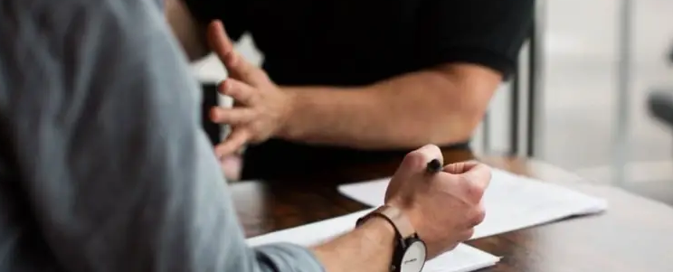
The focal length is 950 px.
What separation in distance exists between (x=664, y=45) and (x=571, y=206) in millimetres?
2072

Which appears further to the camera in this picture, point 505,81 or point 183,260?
point 505,81

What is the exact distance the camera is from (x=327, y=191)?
3.81 ft

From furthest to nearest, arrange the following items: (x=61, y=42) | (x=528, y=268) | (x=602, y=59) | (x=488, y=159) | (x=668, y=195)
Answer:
(x=602, y=59), (x=668, y=195), (x=488, y=159), (x=528, y=268), (x=61, y=42)

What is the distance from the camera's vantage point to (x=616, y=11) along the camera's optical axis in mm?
2991

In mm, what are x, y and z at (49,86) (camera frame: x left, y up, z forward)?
(158, 27, 518)

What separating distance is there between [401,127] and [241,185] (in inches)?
9.1

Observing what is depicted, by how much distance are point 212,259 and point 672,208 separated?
0.71m

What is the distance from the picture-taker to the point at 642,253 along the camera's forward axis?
958 mm

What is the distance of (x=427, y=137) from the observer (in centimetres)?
127

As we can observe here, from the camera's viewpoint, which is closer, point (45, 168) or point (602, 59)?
point (45, 168)

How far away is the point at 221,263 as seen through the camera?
22.8 inches

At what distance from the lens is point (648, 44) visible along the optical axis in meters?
3.02

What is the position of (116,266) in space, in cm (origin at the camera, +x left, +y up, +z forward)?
(13, -8, 56)

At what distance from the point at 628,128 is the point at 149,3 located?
8.79ft

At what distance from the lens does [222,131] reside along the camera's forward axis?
1237mm

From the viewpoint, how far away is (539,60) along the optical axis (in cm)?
279

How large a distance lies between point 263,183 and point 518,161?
0.36 metres

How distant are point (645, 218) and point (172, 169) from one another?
2.28 feet

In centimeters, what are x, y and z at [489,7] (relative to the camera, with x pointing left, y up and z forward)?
(-21, 18, 131)

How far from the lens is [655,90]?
2.91 metres

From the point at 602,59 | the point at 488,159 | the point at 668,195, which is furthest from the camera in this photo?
the point at 602,59
